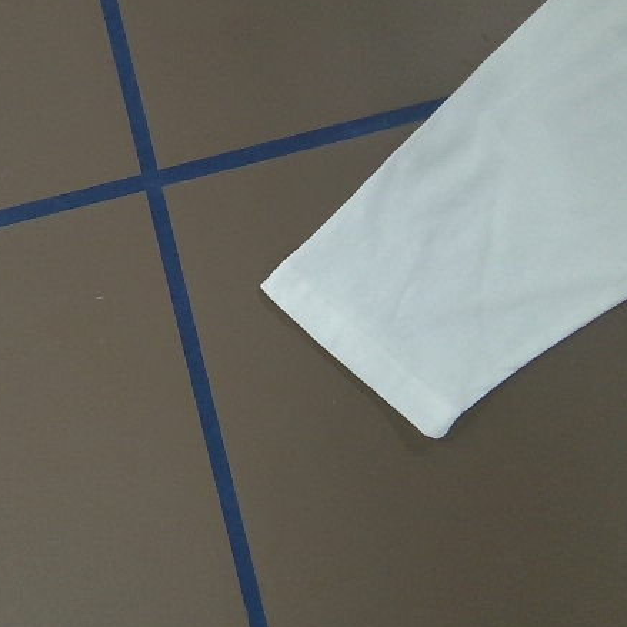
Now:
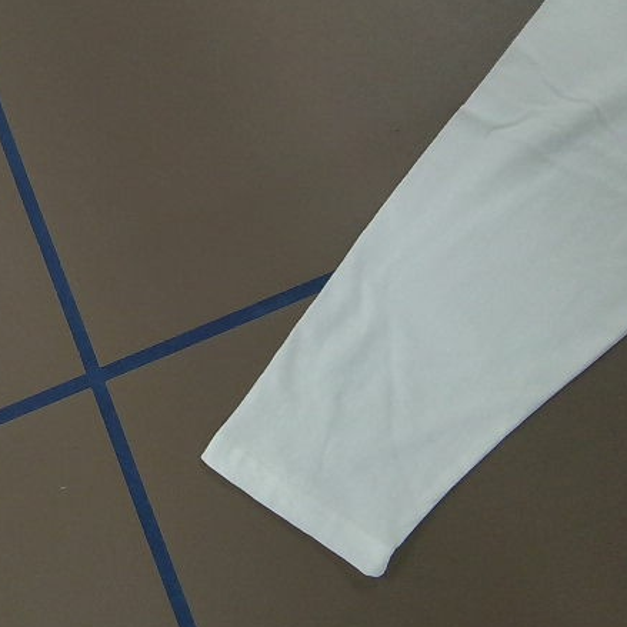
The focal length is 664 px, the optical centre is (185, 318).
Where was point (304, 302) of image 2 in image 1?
[408, 127]
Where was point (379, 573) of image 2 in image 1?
[439, 435]
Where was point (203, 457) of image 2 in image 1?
[263, 286]
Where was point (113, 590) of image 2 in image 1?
[143, 413]
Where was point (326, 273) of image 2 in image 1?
[439, 97]
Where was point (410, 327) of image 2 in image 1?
[524, 174]
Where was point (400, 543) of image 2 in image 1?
[469, 407]
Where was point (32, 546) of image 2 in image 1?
[59, 354]
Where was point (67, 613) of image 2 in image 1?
[90, 430]
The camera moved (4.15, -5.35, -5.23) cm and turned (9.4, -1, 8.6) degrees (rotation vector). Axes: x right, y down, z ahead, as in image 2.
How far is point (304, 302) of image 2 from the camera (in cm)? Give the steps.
Same point in image 1: (408, 127)
Lens distortion: small
Without the rotation = (408, 127) rotated by (-9.4, 1, -8.6) degrees = (390, 209)
Parallax in y = 209 - 302 = -93 px
Pixels from centre = 209 - 318 = -109 px
Depth = (focal length × move down - pixels from centre × move ahead) / parallax = (664 × (-5.35) - (-109) × (-5.23)) / (-93) = (-3552.4 - 570.07) / (-93) = -4122.47 / (-93) = 44.3 cm
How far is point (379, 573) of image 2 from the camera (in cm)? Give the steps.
Same point in image 1: (439, 435)
Lens distortion: small
Without the rotation = (439, 435) rotated by (-9.4, 1, -8.6) degrees = (486, 510)
Parallax in x = 486 - 379 = 107 px
Pixels from centre = 486 - 185 = 301 px
Depth = (focal length × move right - pixels from centre × move ahead) / parallax = (664 × 4.15 - 301 × (-5.23)) / 107 = (2755.6 - (-1574.23)) / 107 = 4329.83 / 107 = 40.5 cm
